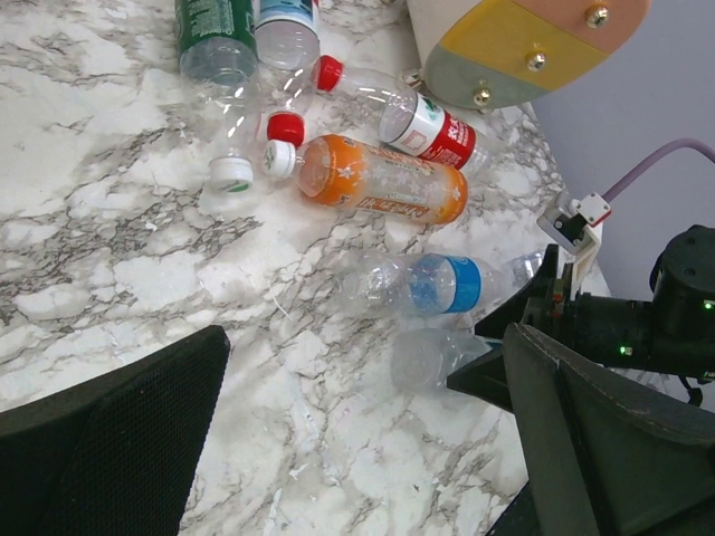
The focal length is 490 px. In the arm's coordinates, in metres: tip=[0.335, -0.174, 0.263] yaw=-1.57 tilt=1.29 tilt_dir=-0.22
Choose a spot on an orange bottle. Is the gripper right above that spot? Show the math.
Orange bottle: pixel (352, 175)
Where the gripper would land: (152, 398)
Gap right in the image ~ 0.121 m
Gap up in the image ~ 0.191 m
Image right, in the arm's axes = (cos(yaw), sin(yaw)) = (cos(-1.57), sin(-1.57)) = (0.001, -1.000)
Image up, in the arm's axes = (-sin(yaw), cos(yaw)) = (1.000, 0.001)
Move = gap right * image right + gap up * image up = 0.121 * (0.001, -1.000) + 0.191 * (1.000, 0.001) = (0.191, -0.121) m
Goal = tip + move = (0.335, -0.174) + (0.191, -0.121) = (0.526, -0.295) m
Length of the move = sqrt(0.191**2 + (-0.121)**2) = 0.226 m
Lined up (within 0.02 m)? 0.226 >= 0.02, so no
